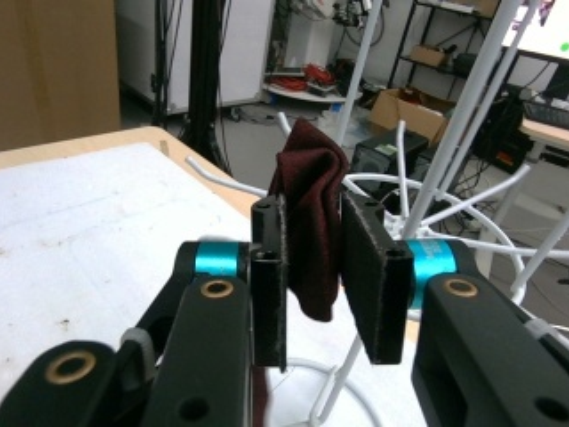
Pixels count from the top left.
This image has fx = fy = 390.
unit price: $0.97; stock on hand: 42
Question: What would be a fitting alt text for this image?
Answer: Robot gripper holding cloth near a white rack

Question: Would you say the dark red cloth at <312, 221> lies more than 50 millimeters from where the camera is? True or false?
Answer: true

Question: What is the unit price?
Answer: $0.97

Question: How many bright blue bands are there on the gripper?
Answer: There are two bright blue bands.

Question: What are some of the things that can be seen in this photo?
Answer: A black gripper, a dark red cloth, a white wire rack, a table with a white top, cardboard boxes and shelves are in view.

